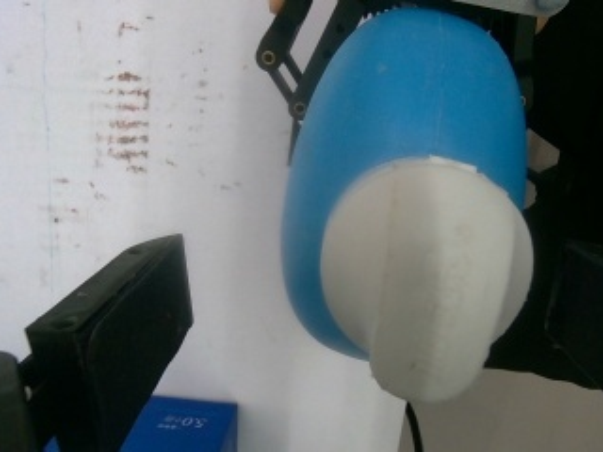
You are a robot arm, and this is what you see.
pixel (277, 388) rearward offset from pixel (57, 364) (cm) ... 29.6
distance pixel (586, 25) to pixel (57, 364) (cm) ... 46.8
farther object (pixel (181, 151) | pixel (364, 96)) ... pixel (181, 151)
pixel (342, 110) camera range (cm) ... 10.7
